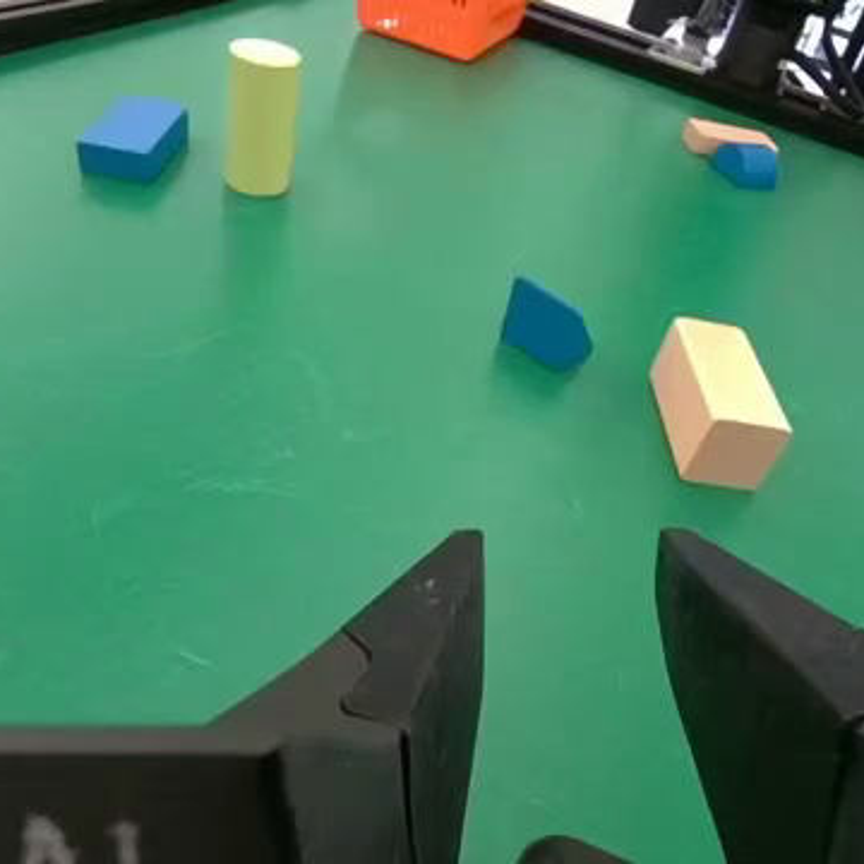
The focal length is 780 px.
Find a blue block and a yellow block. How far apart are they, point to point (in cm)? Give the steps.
Blue block: pixel (133, 142), depth ≈ 34.0 cm
Yellow block: pixel (265, 61), depth ≈ 32.3 cm
Offset in the image plane ≈ 6.9 cm
Depth offset = 34.0 - 32.3 = 1.7 cm
Straight-line distance = sqrt(offset in the image plane^2 + depth offset^2) = sqrt(6.9^2 + 1.7^2) = 7.1 cm
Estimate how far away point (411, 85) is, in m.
0.52
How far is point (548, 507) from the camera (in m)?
0.25
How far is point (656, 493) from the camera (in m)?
0.27
